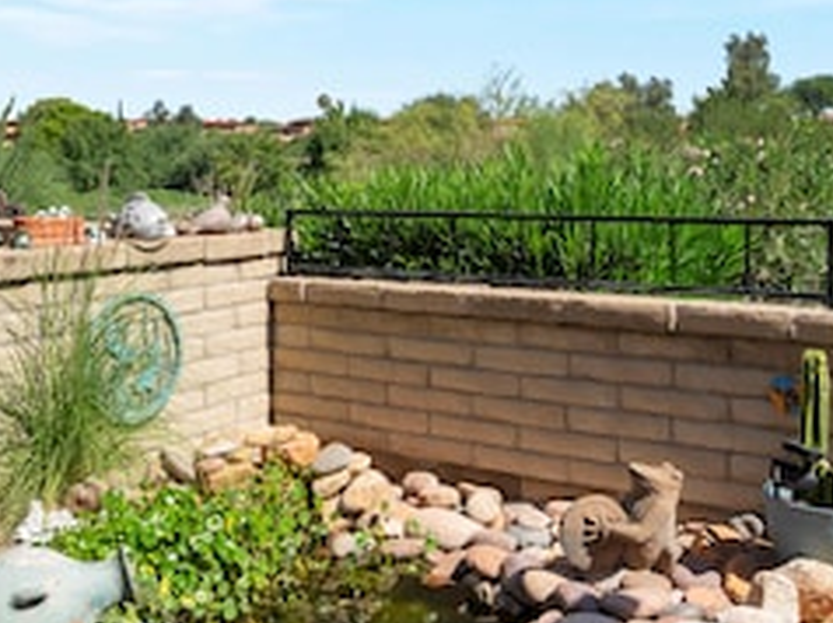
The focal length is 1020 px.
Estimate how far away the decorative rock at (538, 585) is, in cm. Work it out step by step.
Endpoints: (502, 583), (573, 583)
True size ≈ 27.4 cm
Size in the image = 573 - 502 = 71 px
Depth = focal length × true size / size in the image = 1020 × 27.4 / 71 = 393.6 cm
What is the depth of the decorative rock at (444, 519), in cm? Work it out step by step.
Endpoints: (424, 502), (462, 547)
True size ≈ 26.9 cm
Size in the image = √((462 - 424)² + (547 - 502)²) = 59 px
Depth = focal length × true size / size in the image = 1020 × 26.9 / 59 = 465.1 cm
